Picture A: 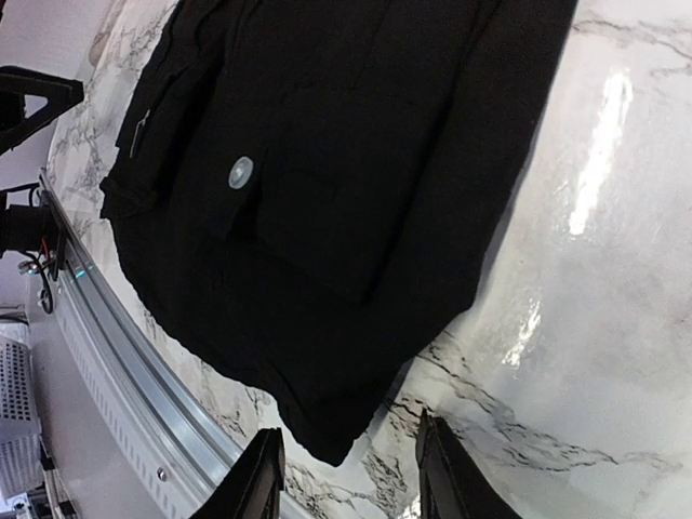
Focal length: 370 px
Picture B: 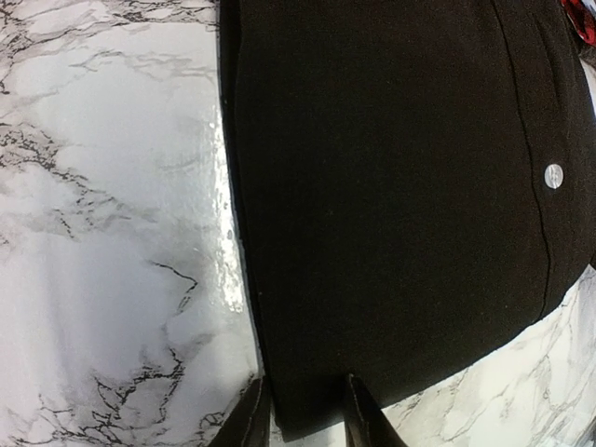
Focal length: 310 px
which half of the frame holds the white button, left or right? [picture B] right
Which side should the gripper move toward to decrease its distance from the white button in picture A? left
